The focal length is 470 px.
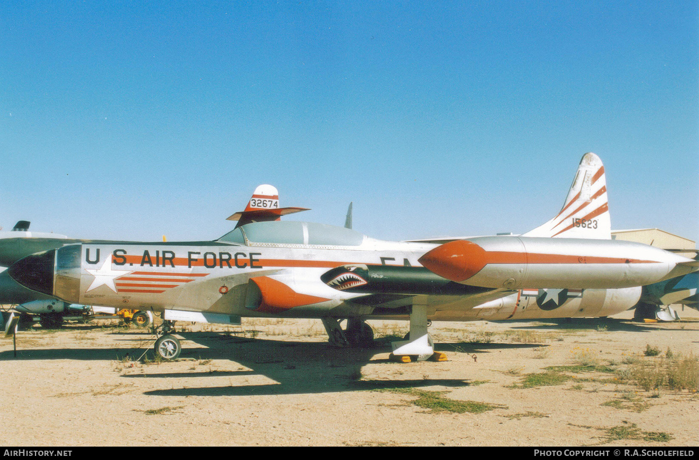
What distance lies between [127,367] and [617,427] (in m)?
8.81

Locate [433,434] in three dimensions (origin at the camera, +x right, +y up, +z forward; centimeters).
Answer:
(98, -239, 547)

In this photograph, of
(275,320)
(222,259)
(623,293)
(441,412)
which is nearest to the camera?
(441,412)

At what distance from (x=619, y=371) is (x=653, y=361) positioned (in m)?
1.87

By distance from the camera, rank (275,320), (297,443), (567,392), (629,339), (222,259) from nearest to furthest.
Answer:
1. (297,443)
2. (567,392)
3. (222,259)
4. (629,339)
5. (275,320)

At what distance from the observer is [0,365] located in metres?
9.78

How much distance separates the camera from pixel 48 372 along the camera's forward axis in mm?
9055

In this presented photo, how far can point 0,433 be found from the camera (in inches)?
209

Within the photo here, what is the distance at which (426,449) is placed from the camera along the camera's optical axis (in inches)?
195

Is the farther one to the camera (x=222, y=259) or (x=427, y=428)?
(x=222, y=259)

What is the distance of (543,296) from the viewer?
12.4 metres

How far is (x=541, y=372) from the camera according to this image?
9555 mm

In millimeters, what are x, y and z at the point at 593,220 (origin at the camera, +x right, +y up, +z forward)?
(7061, 270, 13539)

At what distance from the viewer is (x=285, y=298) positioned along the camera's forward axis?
9.05 meters

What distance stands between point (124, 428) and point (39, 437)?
85 centimetres

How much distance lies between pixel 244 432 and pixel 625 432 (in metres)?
4.51

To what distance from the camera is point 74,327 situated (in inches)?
750

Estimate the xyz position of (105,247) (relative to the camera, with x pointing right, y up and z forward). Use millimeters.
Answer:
(-5195, -372, 9961)

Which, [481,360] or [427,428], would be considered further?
[481,360]

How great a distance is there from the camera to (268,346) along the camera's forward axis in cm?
1339

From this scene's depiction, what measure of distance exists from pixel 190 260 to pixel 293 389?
397cm

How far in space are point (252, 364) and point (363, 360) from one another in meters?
2.58

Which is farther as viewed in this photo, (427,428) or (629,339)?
(629,339)
